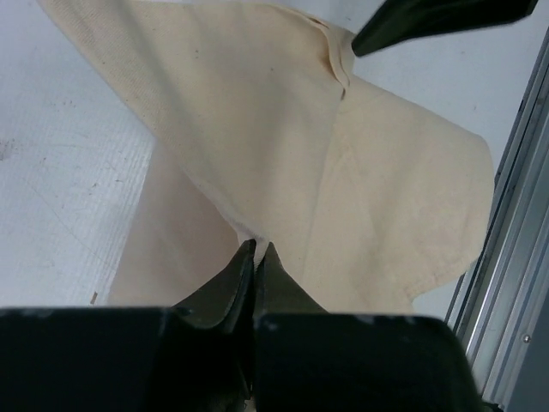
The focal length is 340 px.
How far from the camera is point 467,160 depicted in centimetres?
28.3

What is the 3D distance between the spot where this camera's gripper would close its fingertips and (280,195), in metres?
0.075

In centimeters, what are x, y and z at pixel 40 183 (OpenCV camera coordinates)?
(-17.5, -2.0, 25.1)

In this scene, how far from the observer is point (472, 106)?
0.352m

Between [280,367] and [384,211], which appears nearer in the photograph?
[280,367]

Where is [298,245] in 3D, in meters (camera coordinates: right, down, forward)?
(0.017, 0.023, 0.226)

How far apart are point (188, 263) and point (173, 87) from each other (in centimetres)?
12.0

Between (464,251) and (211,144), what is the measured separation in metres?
0.221

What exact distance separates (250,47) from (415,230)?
188 mm

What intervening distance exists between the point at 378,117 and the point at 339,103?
0.040 metres

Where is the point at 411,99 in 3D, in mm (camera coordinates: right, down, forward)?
(137, -109, 331)

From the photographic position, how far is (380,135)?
26.8cm

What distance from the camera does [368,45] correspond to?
185mm

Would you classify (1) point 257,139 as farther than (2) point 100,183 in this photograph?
No

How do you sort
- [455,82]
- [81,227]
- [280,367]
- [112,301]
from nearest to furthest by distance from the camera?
[280,367] < [112,301] < [81,227] < [455,82]

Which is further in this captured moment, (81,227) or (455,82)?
(455,82)

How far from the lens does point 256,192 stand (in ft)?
0.687

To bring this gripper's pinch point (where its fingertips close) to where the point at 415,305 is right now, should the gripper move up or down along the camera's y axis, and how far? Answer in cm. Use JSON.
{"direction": "down", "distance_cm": 8.4}

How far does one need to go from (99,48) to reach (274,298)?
13.8cm

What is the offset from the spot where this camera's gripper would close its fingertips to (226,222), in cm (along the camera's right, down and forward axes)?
(-2.9, -0.8, 9.3)

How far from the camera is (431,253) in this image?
27.6 cm

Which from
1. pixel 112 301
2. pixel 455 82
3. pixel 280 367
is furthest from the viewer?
pixel 455 82

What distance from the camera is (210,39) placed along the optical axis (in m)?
0.197

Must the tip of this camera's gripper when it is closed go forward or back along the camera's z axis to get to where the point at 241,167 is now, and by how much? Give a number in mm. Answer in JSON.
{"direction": "forward", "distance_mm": 55}

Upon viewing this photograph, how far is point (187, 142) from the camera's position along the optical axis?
18.0 centimetres

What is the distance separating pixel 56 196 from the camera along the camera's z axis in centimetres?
25.5
